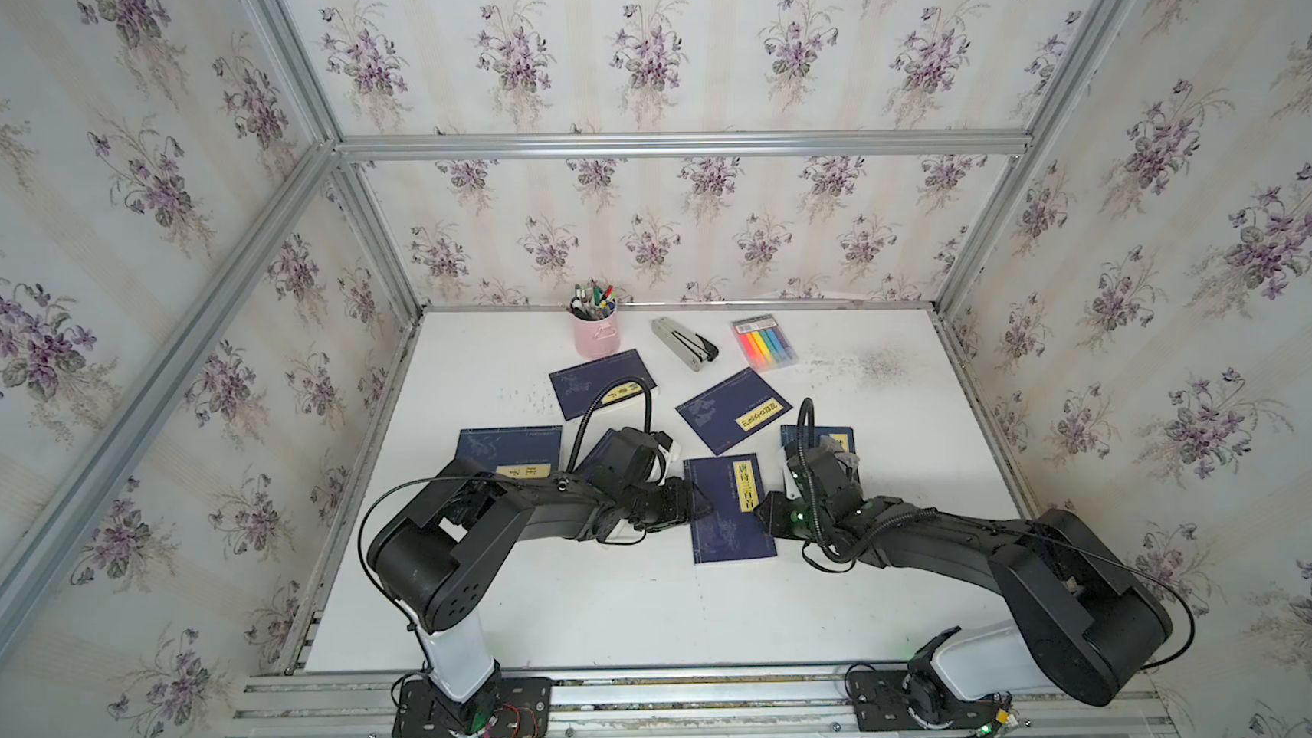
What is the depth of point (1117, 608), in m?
0.452
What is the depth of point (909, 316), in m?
1.245
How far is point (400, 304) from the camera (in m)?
1.221
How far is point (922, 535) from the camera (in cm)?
57.8
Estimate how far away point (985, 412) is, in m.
1.119
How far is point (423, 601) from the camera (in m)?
0.464
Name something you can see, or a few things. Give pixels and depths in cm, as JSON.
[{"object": "grey black stapler", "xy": [688, 347], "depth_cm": 113.5}, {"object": "pink pen cup", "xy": [595, 339], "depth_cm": 108.0}, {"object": "pens in cup", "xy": [590, 303], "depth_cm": 109.4}]
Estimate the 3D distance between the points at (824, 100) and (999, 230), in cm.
44.9
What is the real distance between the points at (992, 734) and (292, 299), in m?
1.177
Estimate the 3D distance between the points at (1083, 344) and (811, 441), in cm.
48.5
